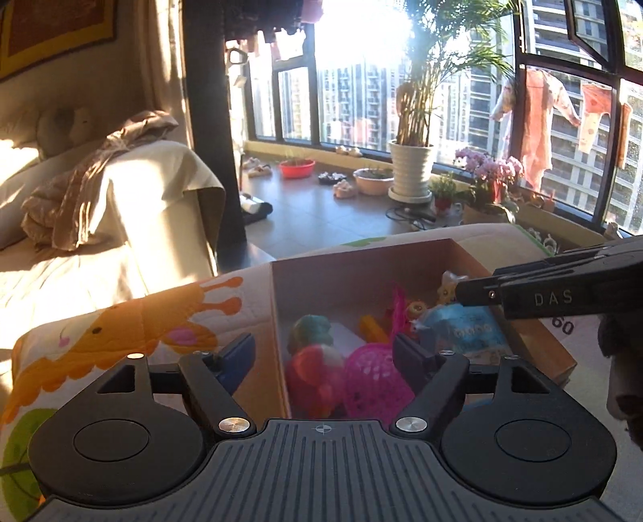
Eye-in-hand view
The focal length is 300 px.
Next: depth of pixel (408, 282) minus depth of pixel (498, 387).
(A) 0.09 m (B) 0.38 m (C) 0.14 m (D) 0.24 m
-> D
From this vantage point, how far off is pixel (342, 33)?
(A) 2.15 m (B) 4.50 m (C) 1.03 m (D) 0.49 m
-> A
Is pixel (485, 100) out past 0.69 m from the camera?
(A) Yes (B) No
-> A
